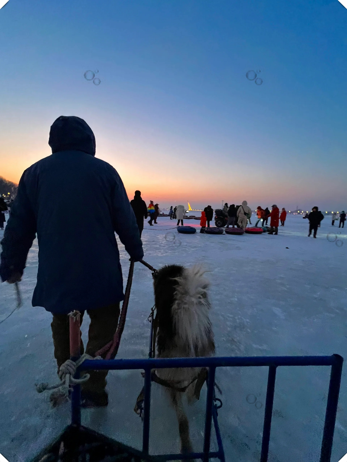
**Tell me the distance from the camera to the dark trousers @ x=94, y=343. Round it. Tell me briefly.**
About 1.8 m from the camera.

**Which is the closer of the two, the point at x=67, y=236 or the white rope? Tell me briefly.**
Should be the white rope.

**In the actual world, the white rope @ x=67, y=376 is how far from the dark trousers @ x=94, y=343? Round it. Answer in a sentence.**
The distance is about 0.7 m.

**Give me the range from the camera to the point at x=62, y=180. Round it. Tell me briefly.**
Maybe 1.5 m.

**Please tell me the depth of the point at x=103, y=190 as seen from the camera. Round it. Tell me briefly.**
1.6 m or so.

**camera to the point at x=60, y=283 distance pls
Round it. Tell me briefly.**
Approximately 1.6 m.

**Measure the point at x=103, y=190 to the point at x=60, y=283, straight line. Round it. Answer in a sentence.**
That's roughly 0.6 m.

